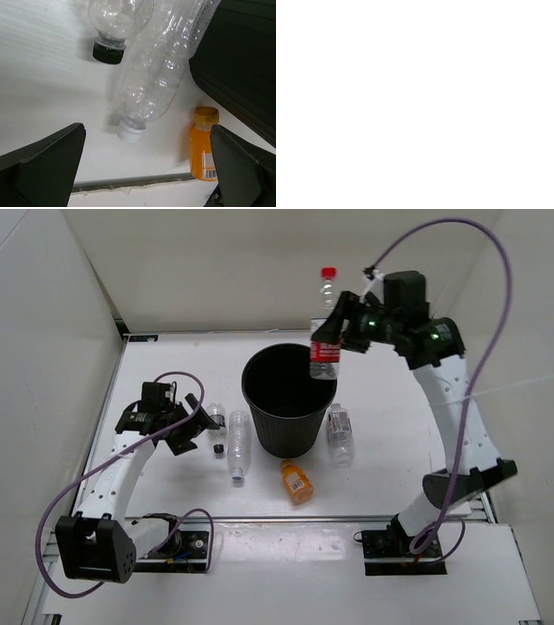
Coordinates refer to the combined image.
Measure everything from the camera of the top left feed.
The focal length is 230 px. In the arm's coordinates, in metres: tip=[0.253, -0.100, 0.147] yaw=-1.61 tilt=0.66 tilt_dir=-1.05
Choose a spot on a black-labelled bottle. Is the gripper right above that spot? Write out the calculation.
Black-labelled bottle: at (120, 12)
Spot straight below the gripper: (79, 61)
Offset right in the picture ~ 0.029 m
Offset up in the picture ~ 0.055 m
Picture right, in the arm's axes = (cos(yaw), sin(yaw)) = (cos(-1.61), sin(-1.61)) = (-0.039, -0.999)
Picture up, in the arm's axes = (-sin(yaw), cos(yaw)) = (0.999, -0.039)
Move = offset right * picture right + offset up * picture up = 0.029 * (-0.039, -0.999) + 0.055 * (0.999, -0.039) = (0.054, -0.031) m
Goal = tip + move = (0.253, -0.100) + (0.054, -0.031) = (0.307, -0.131) m
Distance to move = sqrt(0.054**2 + (-0.031)**2) = 0.062 m
Lined up (within 0.02 m)? 0.062 >= 0.02, so no
